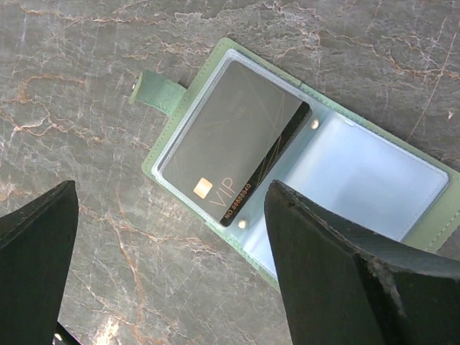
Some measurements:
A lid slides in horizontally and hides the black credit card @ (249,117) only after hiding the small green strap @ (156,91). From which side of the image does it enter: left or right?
left
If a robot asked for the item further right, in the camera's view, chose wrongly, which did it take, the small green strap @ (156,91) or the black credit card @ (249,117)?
the small green strap
